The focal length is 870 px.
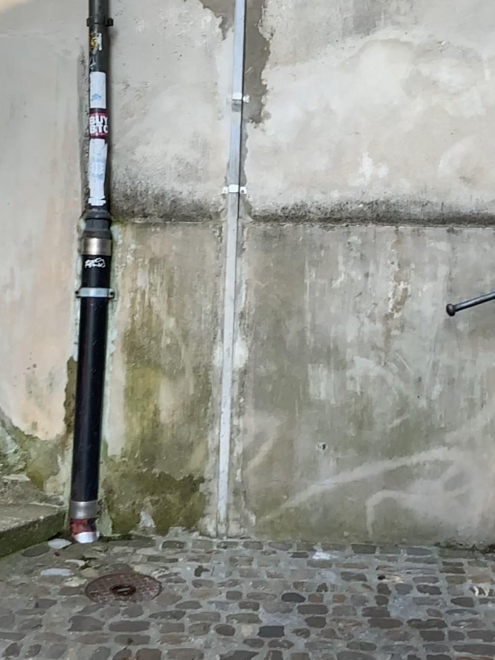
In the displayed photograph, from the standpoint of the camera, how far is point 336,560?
332cm

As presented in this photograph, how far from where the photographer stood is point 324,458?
3.59 meters

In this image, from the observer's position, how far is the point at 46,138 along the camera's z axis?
3.69 metres

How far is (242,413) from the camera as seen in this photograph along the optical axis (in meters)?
3.61

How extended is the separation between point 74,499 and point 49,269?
0.93 metres

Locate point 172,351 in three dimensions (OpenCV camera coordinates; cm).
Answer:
(-30, 9, 363)

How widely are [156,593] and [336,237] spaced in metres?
1.53

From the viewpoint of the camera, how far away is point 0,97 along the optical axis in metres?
3.76

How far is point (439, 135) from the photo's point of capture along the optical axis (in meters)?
3.59

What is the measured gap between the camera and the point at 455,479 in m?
3.55

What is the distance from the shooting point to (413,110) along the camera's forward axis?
11.8 ft

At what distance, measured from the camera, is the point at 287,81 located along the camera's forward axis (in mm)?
3621

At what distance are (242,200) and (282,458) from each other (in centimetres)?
107

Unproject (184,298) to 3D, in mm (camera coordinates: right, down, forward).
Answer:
(-256, -130, 3622)

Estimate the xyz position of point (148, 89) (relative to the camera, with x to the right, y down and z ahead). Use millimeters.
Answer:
(-422, -1016, 3668)

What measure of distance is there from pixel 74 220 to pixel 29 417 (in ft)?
2.73

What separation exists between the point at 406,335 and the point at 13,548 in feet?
5.62

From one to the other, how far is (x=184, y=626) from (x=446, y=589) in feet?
3.05
